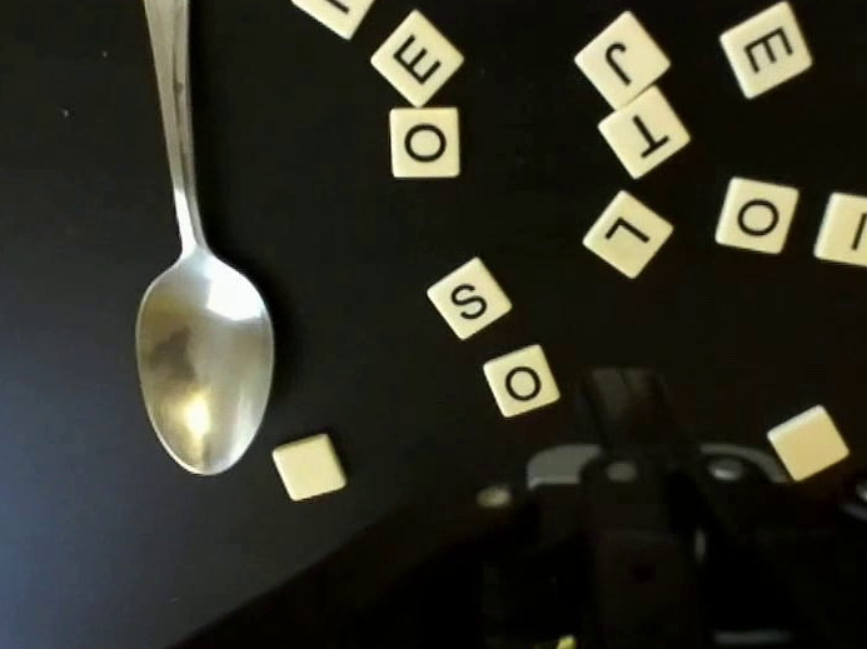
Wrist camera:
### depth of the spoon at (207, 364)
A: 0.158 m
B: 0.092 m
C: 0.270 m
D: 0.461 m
C: 0.270 m

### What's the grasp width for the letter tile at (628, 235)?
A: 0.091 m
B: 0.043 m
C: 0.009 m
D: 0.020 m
D: 0.020 m

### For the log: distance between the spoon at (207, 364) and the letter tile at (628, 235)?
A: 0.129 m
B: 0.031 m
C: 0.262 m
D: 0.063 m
A: 0.129 m

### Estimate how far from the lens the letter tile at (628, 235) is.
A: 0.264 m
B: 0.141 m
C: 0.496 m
A: 0.264 m

